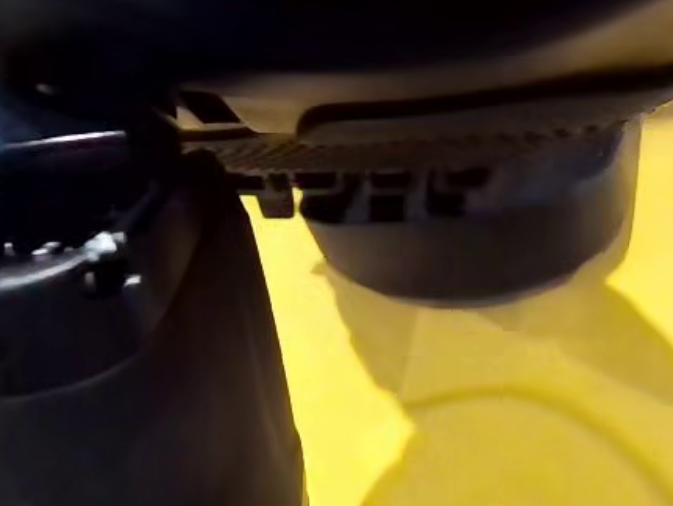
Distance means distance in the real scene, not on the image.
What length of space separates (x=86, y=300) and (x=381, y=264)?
0.141 meters

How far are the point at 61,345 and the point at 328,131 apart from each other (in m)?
0.041

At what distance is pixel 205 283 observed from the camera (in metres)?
0.058

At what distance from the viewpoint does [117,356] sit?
45mm

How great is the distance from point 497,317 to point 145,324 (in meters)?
0.134

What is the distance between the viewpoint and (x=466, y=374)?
14.7cm

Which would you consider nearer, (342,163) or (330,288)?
(342,163)

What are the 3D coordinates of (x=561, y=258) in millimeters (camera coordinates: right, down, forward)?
(75, 2, 163)

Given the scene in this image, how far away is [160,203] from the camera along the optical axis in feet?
0.170

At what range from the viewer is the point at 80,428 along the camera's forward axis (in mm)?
44

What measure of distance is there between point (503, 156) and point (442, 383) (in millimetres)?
91

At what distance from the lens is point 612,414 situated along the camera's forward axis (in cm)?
12.4

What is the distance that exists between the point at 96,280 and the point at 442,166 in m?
0.059

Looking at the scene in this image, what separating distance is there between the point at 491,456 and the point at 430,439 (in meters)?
0.016

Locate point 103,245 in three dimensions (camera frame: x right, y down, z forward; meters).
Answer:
(-0.023, -0.001, 0.045)

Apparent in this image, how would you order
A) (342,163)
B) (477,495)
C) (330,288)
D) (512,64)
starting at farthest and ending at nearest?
(330,288)
(477,495)
(342,163)
(512,64)

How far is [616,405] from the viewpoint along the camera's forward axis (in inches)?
4.96

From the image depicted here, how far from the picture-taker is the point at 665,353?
0.433ft

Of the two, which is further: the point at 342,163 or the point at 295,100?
the point at 342,163

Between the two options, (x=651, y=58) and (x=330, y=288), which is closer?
(x=651, y=58)

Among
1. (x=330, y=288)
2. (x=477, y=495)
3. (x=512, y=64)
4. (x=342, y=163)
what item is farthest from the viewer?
(x=330, y=288)

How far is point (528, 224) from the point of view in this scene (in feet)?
0.520

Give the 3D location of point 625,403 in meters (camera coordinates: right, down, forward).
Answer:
(0.073, 0.038, 0.125)
